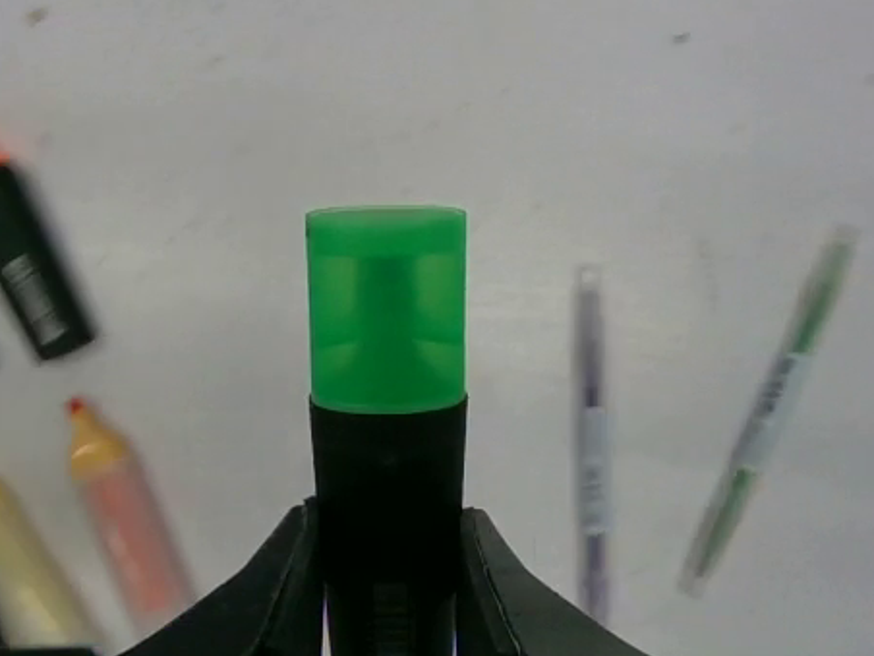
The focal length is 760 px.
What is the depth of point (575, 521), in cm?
29.8
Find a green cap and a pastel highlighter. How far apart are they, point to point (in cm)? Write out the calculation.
Green cap: at (387, 266), depth ≈ 11.6 cm
Pastel highlighter: at (151, 575), depth ≈ 29.0 cm
Gap in the image plane ≈ 12.8 cm
Depth gap = 29.0 - 11.6 = 17.4 cm
Total distance = √(gap in the image plane² + depth gap²) = √(12.8² + 17.4²) = 21.6 cm
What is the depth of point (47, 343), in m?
0.285
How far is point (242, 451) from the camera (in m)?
0.298
